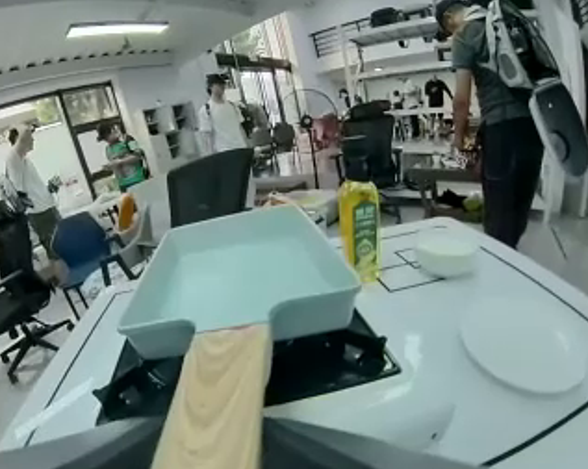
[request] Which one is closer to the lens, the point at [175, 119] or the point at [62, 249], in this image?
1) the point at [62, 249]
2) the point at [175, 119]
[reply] 1)
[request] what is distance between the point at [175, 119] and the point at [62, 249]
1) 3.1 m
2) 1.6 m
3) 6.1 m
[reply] 1)
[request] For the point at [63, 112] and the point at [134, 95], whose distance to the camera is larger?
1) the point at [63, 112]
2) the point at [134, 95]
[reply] 2)
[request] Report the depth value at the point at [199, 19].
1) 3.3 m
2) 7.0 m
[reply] 1)
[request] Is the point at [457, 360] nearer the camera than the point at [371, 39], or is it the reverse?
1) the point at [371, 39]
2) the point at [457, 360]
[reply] 2)
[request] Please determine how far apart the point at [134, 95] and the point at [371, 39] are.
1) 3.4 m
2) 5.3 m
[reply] 1)
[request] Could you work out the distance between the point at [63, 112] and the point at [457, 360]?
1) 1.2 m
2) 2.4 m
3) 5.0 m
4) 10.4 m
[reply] 3)
